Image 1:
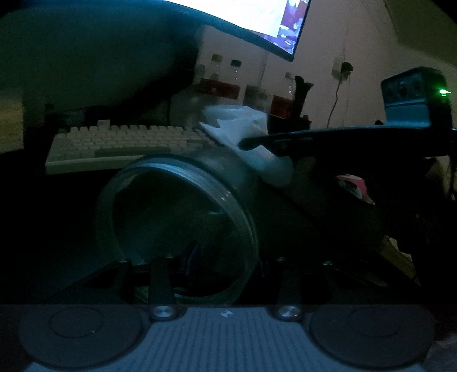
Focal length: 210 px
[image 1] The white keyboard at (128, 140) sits 305 mm from the camera.
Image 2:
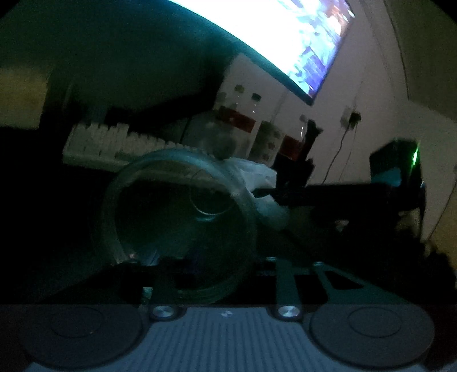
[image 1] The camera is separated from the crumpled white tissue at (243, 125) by 180 mm.
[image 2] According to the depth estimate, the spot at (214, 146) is 674 mm from the camera.
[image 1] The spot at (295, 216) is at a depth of 262 mm.
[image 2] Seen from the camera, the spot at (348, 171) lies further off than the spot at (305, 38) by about 847 mm.
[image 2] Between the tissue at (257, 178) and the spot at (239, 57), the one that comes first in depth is the tissue at (257, 178).
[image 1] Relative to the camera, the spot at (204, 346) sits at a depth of 47 mm.
